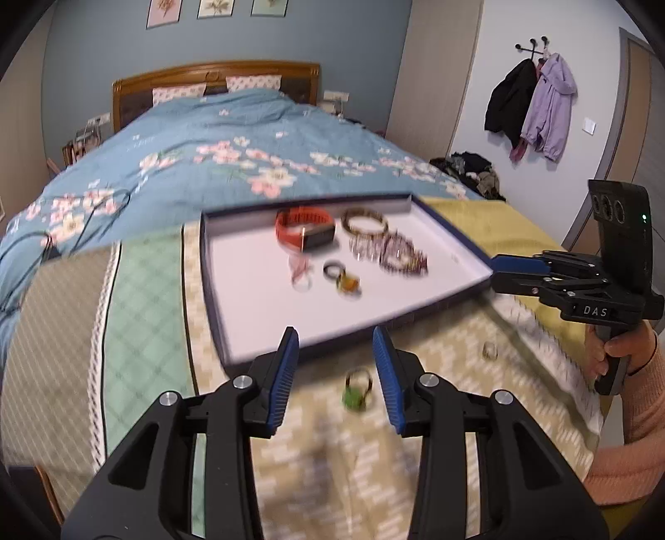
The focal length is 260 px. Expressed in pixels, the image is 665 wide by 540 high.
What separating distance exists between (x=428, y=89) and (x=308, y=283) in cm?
240.2

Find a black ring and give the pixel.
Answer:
(333, 270)

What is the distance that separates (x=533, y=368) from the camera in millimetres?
186

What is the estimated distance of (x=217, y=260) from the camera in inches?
9.29

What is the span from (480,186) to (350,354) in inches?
65.52

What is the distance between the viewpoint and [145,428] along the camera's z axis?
47 mm

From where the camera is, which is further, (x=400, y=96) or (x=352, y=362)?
(x=400, y=96)

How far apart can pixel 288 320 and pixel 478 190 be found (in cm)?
163.5

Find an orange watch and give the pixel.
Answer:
[304,229]

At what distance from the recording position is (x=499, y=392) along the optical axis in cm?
6.4

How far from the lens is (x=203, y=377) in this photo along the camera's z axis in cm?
14.8

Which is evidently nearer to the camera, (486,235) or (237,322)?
(237,322)

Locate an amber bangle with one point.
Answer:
(365, 221)

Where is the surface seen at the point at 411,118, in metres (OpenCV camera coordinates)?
(0.730, -1.435, 2.080)

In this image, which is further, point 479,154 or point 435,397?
point 479,154

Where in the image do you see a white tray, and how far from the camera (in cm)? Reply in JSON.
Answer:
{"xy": [245, 299], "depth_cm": 20.8}

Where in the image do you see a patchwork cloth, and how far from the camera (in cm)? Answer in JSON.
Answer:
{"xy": [146, 291], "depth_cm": 19.0}

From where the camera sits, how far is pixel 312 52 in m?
1.644

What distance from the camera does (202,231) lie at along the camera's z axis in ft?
0.731

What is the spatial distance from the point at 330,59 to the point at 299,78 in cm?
39.4

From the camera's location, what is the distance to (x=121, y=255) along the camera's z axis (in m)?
0.214

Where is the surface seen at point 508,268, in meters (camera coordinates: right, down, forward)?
(0.160, 0.001, 0.198)

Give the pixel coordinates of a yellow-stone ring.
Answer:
(349, 285)
